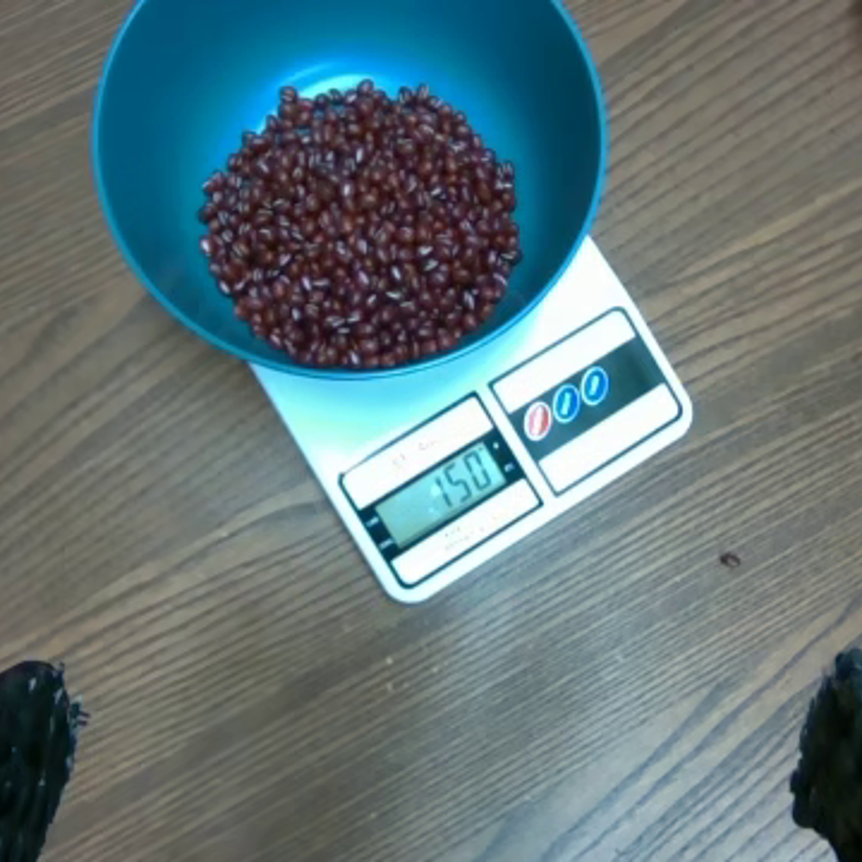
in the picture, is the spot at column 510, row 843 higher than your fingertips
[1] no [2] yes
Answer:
[1] no
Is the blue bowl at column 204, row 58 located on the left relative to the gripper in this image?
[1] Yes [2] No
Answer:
[1] Yes
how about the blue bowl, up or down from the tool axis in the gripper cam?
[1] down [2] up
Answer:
[2] up
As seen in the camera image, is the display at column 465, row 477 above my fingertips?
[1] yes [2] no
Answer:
[1] yes
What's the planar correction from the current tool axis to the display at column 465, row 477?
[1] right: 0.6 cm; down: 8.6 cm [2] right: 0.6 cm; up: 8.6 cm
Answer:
[1] right: 0.6 cm; down: 8.6 cm
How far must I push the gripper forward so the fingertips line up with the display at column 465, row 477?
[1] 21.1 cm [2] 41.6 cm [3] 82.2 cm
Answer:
[1] 21.1 cm
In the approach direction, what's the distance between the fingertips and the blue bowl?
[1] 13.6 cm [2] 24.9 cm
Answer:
[2] 24.9 cm
